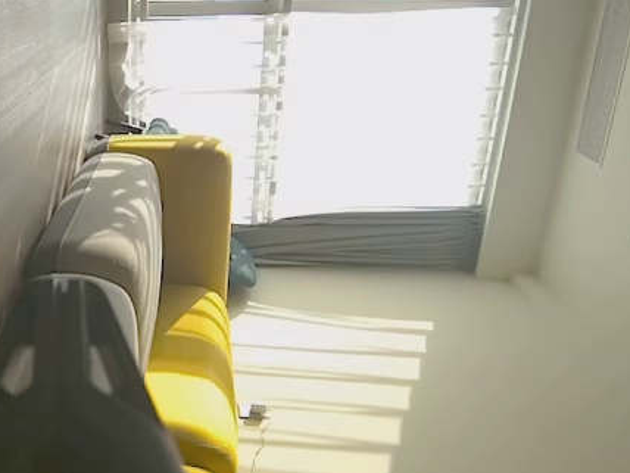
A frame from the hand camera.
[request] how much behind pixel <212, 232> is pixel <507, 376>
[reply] Estimated 1.8 feet.
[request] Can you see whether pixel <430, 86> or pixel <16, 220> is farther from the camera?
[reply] Pixel <430, 86>.
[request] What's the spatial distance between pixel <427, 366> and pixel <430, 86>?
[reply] About 5.2 feet apart.
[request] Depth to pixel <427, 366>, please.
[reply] Estimated at 11.5 feet.
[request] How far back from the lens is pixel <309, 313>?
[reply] Maybe 12.3 feet.
